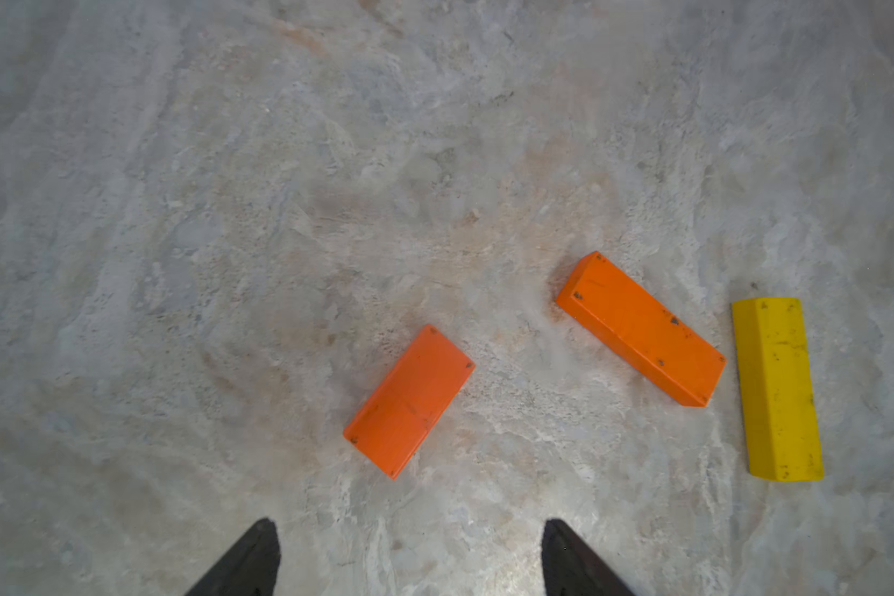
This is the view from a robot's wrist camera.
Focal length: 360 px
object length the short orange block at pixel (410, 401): 0.060 metres
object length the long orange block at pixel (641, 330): 0.094 metres
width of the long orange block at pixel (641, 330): 0.033 metres
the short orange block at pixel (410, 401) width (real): 0.030 metres
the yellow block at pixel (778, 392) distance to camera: 0.194 metres
